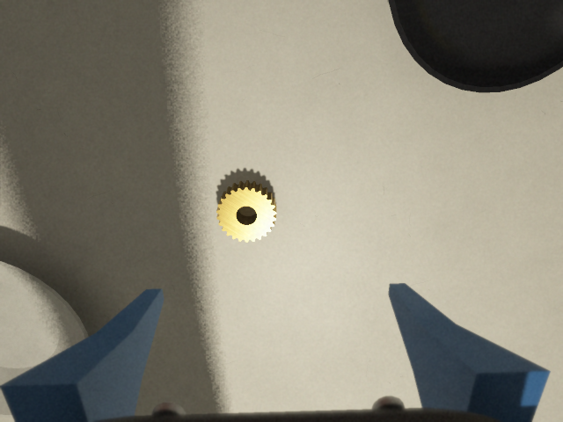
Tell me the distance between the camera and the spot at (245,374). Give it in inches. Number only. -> 13.1
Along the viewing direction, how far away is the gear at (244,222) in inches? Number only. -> 10.4
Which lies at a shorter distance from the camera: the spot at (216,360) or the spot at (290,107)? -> spot at (290,107)
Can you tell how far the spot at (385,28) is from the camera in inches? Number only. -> 9.0
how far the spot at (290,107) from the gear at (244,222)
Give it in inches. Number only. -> 3.2
